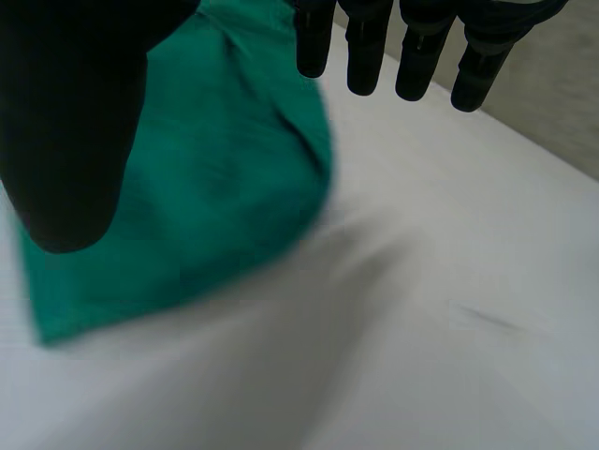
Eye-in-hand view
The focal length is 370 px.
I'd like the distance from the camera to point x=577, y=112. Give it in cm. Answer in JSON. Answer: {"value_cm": 57.0}
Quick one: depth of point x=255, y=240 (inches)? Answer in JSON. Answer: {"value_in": 8.8}
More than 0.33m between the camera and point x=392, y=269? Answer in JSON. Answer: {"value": false}
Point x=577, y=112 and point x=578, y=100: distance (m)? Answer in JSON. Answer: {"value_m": 0.018}
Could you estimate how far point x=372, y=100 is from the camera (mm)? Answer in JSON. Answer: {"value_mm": 465}
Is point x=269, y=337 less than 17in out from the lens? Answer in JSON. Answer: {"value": true}
